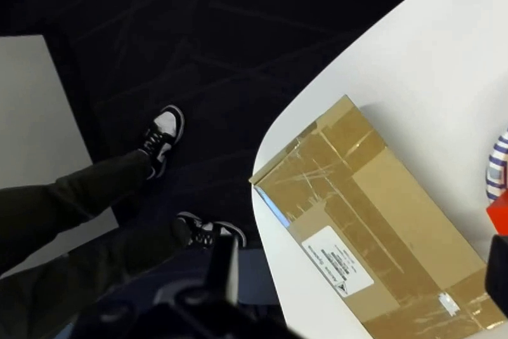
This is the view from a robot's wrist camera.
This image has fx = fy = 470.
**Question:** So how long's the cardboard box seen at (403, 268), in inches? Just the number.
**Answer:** 10.1

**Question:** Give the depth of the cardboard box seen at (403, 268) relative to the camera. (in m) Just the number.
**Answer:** 0.461

